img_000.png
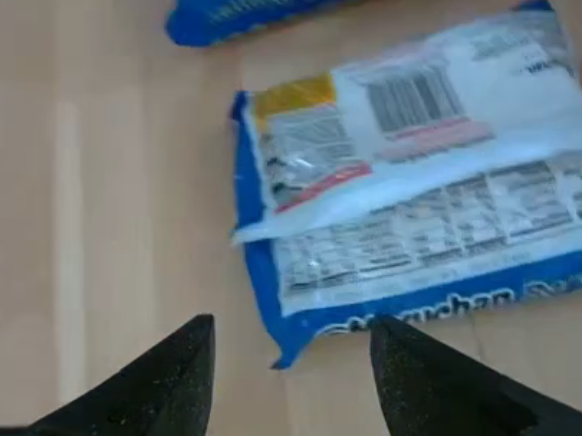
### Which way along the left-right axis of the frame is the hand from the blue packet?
Left.

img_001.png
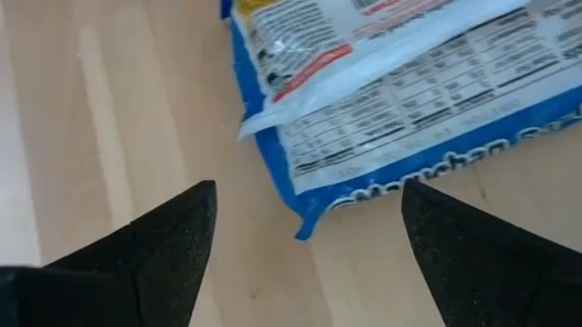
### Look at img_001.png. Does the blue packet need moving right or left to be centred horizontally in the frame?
Left.

